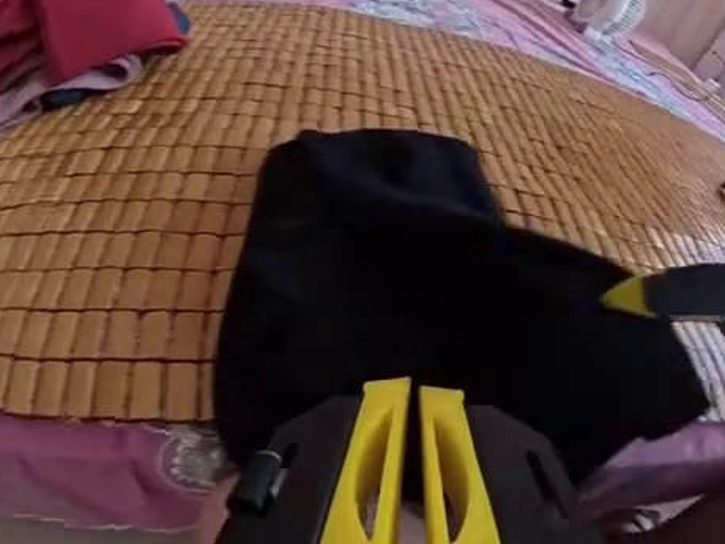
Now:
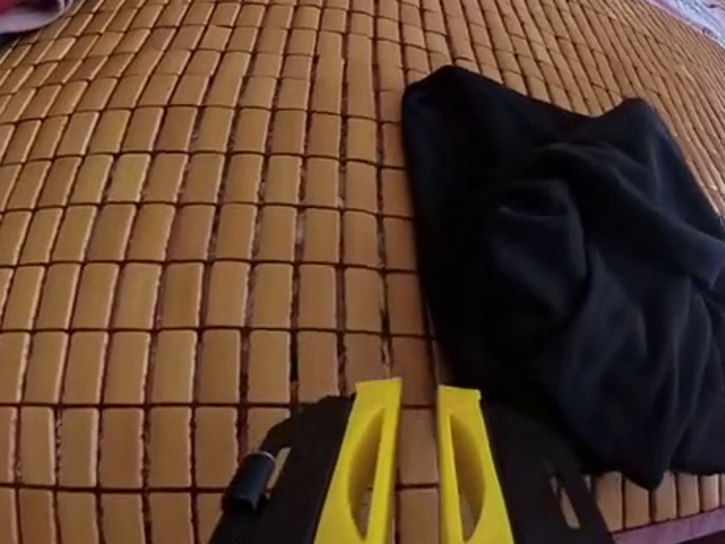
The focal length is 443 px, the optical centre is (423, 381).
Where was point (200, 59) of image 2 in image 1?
[239, 120]
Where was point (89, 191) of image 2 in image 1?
[165, 194]
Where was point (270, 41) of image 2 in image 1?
[287, 111]
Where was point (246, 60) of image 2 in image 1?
[271, 123]
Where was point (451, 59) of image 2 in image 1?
[417, 125]
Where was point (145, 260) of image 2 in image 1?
[208, 236]
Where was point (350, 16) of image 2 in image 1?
[343, 96]
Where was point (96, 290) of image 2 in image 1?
[173, 251]
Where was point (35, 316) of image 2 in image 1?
[125, 263]
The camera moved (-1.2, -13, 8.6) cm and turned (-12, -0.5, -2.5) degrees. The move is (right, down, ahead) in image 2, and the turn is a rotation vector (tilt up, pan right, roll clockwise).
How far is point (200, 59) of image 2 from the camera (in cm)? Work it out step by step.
In image 1: (239, 120)
Lens distortion: too large to triangulate
Depth by eye ~ 27.3 cm
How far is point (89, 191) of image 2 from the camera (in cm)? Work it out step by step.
In image 1: (165, 194)
Lens distortion: too large to triangulate
Depth by eye ~ 22.0 cm
